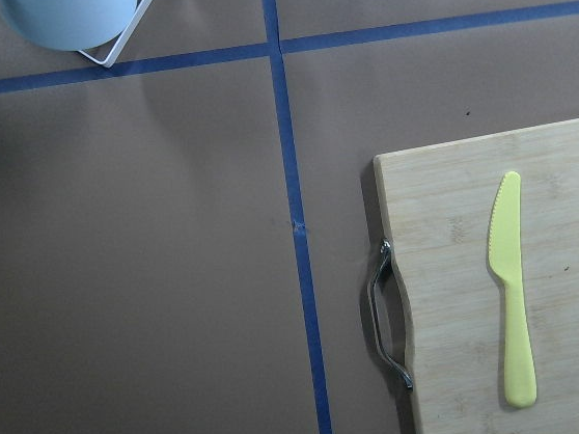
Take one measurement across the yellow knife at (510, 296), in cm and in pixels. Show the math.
True size ≈ 16.6 cm
Endpoints: (501, 179), (519, 408)
Size in pixels = √((519 − 501)² + (408 − 179)²) = 230 px
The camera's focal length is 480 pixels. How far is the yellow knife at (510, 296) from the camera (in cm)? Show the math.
Depth = focal length × true size / size in pixels = 480 × 16.6 / 230 = 34.6 cm
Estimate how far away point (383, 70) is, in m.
0.356
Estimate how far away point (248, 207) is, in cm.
36.0
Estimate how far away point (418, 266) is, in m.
0.348
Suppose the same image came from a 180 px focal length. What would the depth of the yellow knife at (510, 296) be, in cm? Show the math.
Depth = focal length × true size / size in pixels = 180 × 16.6 / 230 = 13.0 cm
